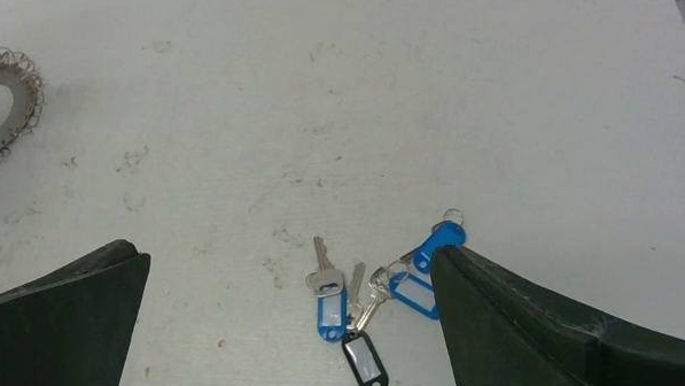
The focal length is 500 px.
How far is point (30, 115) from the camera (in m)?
0.539
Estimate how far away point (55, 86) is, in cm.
55.4
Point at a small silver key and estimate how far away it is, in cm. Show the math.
Location: (379, 282)
Edge pixels: (369, 321), (386, 267)
Apparent span = √((386 − 369)² + (321 − 267)²) = 57 px
Actual span ≈ 4.3 cm
Depth = focal length × actual span ÷ apparent span = 500 × 4.3 ÷ 57 = 37.7 cm
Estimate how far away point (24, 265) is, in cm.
45.6
